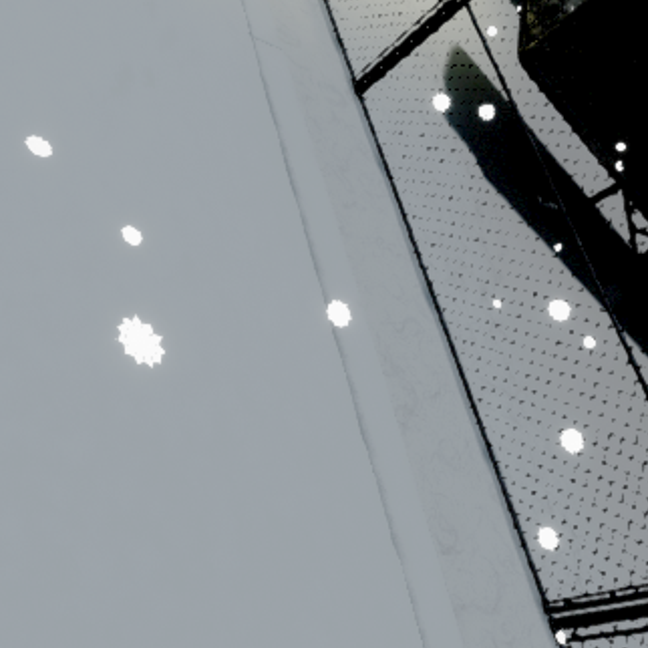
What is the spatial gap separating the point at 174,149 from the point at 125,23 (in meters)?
1.01

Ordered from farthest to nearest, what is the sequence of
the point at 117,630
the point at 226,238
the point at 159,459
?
the point at 226,238 → the point at 159,459 → the point at 117,630

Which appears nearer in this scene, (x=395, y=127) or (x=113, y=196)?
(x=113, y=196)

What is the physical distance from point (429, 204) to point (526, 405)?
7.22 feet

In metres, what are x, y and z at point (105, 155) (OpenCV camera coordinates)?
(-1.25, -0.99, 3.73)

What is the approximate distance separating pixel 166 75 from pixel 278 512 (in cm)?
292

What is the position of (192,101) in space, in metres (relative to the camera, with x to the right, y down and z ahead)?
(-0.90, -1.56, 4.41)

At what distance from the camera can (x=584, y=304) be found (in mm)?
8582

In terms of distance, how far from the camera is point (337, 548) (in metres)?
3.74

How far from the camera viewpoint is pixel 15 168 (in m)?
3.29

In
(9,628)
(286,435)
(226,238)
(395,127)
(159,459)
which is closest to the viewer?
(9,628)

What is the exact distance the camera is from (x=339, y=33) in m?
6.57

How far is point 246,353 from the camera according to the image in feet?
12.6

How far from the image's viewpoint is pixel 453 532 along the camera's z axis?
15.4ft

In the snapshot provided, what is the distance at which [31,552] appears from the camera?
2.71 meters

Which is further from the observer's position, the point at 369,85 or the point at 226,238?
the point at 369,85

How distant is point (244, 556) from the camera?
333 cm

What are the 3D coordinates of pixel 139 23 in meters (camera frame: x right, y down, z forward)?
(-1.26, -2.10, 4.35)

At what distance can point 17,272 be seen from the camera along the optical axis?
310 cm

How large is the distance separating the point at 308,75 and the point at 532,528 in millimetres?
4453

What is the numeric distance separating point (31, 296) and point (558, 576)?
14.8ft

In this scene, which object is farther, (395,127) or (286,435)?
(395,127)

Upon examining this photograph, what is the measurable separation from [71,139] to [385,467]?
2712 millimetres
